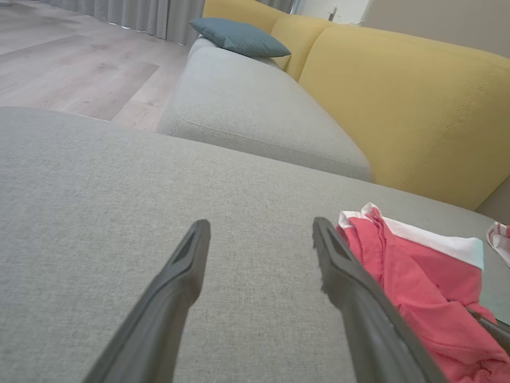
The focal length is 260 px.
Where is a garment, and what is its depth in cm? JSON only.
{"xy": [406, 269], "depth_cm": 21.0}
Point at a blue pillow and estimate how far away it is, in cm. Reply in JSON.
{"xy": [237, 36], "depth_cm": 145.9}
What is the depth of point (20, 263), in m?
0.169
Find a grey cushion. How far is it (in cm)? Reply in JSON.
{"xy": [63, 197], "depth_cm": 22.6}
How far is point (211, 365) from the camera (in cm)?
16.0
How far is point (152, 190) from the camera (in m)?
0.267
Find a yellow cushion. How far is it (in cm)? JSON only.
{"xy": [439, 106], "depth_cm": 60.3}
